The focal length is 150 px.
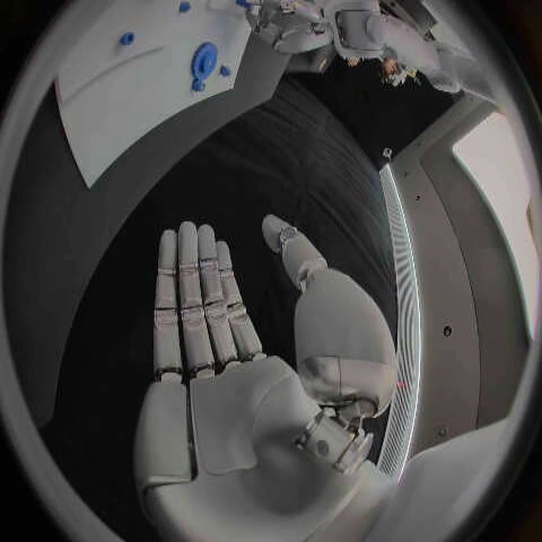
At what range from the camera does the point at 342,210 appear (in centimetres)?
105.9

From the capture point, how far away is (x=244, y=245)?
2.165 ft

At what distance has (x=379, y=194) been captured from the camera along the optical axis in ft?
5.338

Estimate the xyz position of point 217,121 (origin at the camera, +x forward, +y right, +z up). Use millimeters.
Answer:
(346, -141, 341)

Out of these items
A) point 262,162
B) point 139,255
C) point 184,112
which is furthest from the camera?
point 262,162

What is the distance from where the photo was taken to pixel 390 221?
60.75 inches

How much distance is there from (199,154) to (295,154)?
2.239 feet

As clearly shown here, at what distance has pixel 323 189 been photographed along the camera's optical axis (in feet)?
3.345

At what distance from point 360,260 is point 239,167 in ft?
3.165

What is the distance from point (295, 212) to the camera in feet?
2.743

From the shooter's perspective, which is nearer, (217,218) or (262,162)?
(217,218)

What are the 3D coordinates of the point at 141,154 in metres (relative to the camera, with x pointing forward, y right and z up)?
(0.190, -0.225, 0.167)

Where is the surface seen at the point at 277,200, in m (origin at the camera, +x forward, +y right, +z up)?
(0.805, 0.059, 0.305)

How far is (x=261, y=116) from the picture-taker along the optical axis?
3.256 ft

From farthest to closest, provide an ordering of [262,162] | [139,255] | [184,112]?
[262,162] > [139,255] > [184,112]

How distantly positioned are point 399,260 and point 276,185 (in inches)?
58.73

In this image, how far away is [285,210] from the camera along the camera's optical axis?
0.808 m

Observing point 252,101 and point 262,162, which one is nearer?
point 252,101

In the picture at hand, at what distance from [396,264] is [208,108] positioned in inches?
73.74

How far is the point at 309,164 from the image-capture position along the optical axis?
1.039 m

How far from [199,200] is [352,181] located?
1439 millimetres

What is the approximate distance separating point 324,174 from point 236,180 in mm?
756

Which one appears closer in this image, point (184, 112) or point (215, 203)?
point (184, 112)
